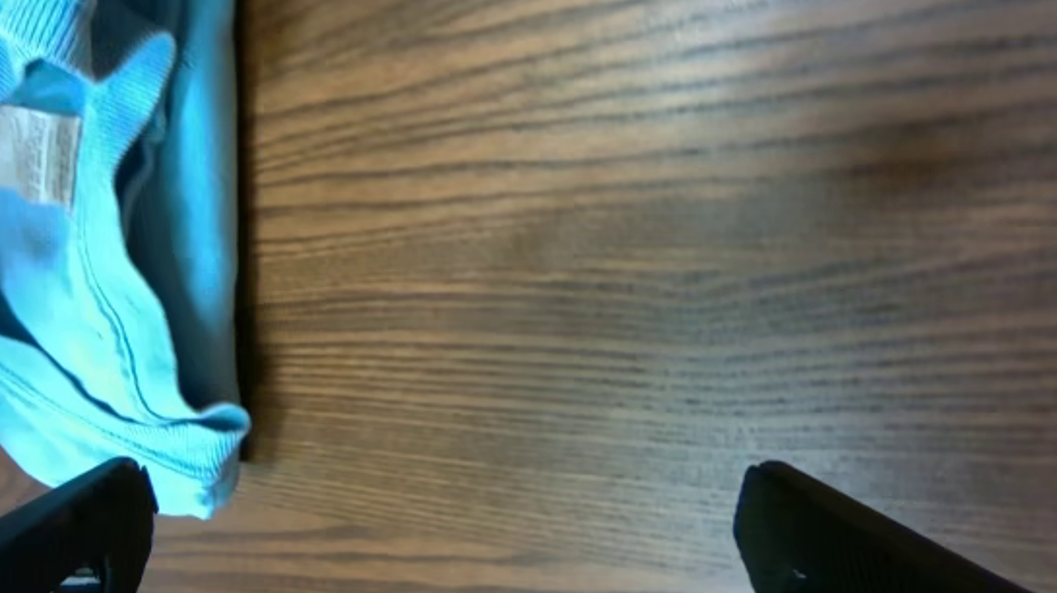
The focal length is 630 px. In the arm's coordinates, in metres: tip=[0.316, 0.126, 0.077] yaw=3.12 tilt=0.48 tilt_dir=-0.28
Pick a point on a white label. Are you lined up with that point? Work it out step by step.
White label: pixel (12, 152)
Where the gripper would land: (590, 304)
Gap right in the picture ≈ -0.162 m
Gap up in the picture ≈ 0.037 m
Picture right, in the arm's axes = (cos(yaw), sin(yaw)) = (cos(3.12), sin(3.12)) = (-1.000, 0.022)
Picture up, in the arm's axes = (-sin(yaw), cos(yaw)) = (-0.022, -1.000)
Move = gap right · picture right + gap up · picture up = -0.162 · (-1.000, 0.022) + 0.037 · (-0.022, -1.000) = (0.161, -0.041) m
Target = tip + move = (0.316, 0.126) + (0.161, -0.041) = (0.477, 0.085) m
Length of the move = √(0.161² + (-0.041)²) = 0.166 m
Lined up (within 0.02 m)? 0.166 ≥ 0.02, so no
